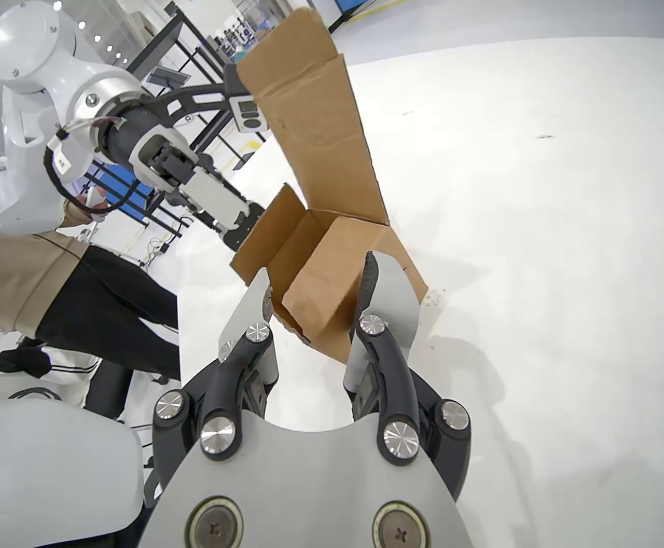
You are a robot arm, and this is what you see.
Q: Answer this for the image: the spot at pixel <368, 109> closer to the camera than the spot at pixel <282, 437>? Write 1 for yes and 0 for no.
A: 0
Q: the depth at the spot at pixel <201, 264>? No need to be exact.
A: ~469mm
Q: At what distance from the camera does the spot at pixel <82, 280> appear? No need to be exact.
A: ~661mm
Q: Which is further into the scene, the spot at pixel <401, 93> or the spot at pixel <554, 475>?
A: the spot at pixel <401, 93>
Q: Let me check the distance from the spot at pixel <82, 280> to the spot at pixel <282, 437>. No need to be exact.
A: ~851mm
Q: Estimate the distance from the camera to the spot at pixel <181, 255>. No need to be exact.
A: ~558mm
